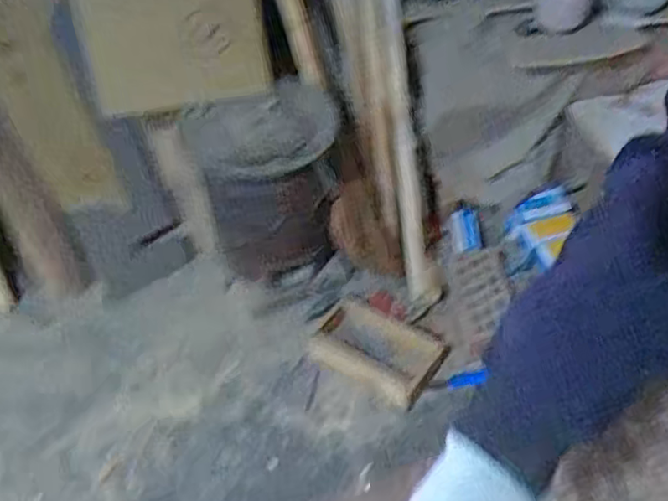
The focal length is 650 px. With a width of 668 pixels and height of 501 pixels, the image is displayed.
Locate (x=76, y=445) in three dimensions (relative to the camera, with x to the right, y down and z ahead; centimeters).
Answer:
(-51.1, 38.8, 132.3)

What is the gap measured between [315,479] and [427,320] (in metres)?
0.410

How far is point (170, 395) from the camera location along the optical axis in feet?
4.494

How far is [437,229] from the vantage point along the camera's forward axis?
156.9cm

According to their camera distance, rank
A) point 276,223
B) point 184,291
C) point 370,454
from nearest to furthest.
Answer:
point 370,454 → point 276,223 → point 184,291

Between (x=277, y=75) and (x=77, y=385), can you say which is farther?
(x=77, y=385)

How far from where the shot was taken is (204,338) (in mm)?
1395

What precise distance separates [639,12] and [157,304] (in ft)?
4.229

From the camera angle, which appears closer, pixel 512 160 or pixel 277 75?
pixel 277 75

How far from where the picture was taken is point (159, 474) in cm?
121.3

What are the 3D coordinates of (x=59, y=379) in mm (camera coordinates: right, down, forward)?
(-608, 287, 1475)

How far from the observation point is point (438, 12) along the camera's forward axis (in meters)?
1.469

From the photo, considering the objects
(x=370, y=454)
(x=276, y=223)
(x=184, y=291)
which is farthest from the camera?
(x=184, y=291)

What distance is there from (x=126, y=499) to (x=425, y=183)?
896 mm

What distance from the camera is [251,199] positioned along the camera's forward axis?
4.164ft

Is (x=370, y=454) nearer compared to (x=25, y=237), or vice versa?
(x=370, y=454)

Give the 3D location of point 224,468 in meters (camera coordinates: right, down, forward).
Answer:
(-0.203, 0.407, 1.219)

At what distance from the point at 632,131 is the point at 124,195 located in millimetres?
1183

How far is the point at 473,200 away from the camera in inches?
61.06

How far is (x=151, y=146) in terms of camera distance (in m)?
1.348

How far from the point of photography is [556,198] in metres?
1.493

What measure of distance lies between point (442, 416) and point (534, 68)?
0.738 metres

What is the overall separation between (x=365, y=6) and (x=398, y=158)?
34.4 centimetres
